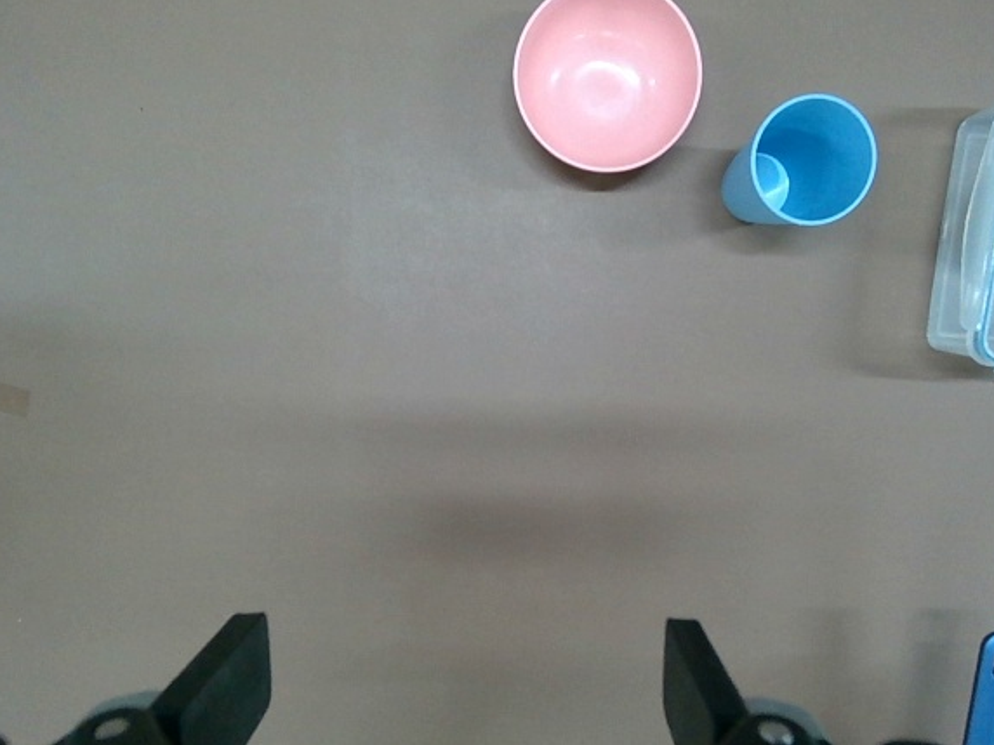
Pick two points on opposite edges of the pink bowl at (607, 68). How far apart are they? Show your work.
Physical span ≈ 13.4 cm
Opposite edges: (513, 74), (702, 74)
Apparent span = 702 - 513 = 189 px
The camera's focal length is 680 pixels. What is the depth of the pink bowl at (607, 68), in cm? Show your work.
Depth = focal length * physical span / apparent span = 680 * 13.4 / 189 = 48.2 cm
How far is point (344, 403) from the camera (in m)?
0.554
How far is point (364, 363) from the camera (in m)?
0.551
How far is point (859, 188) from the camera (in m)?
0.441
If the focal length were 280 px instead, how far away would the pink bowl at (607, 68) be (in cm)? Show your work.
Depth = focal length * physical span / apparent span = 280 * 13.4 / 189 = 19.9 cm
